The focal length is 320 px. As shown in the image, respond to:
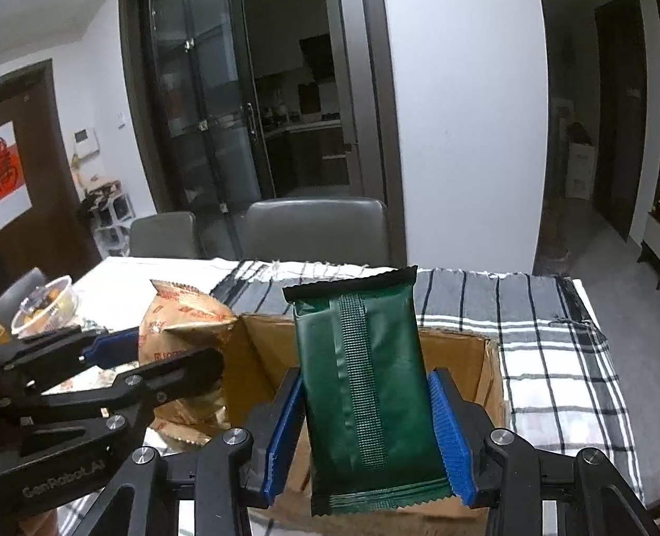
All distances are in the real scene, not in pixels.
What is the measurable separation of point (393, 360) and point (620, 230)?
2.963 meters

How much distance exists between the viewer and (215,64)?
1374 mm

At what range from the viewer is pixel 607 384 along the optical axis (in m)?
0.281

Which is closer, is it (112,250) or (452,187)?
(452,187)

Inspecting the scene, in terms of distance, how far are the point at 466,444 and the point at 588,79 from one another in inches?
143.20

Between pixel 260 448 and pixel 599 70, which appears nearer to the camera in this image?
pixel 260 448

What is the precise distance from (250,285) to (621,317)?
1.807 metres

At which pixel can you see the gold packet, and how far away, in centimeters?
[179,325], 14.1 centimeters

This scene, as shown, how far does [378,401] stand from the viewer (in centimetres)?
10.6

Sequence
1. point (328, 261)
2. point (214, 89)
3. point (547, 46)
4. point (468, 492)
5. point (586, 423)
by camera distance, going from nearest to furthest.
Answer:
point (468, 492)
point (586, 423)
point (328, 261)
point (547, 46)
point (214, 89)

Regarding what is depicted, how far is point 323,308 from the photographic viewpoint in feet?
0.403

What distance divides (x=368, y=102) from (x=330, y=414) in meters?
1.404

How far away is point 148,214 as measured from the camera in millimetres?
1959

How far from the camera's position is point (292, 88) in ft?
11.189

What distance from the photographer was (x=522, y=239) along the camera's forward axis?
1.213 m

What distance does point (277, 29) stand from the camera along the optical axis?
2888mm

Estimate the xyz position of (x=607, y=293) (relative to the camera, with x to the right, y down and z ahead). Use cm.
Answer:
(160.3, 12.0, 136.6)

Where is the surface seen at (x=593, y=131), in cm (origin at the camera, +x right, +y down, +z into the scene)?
(252.9, -142.7, 219.1)
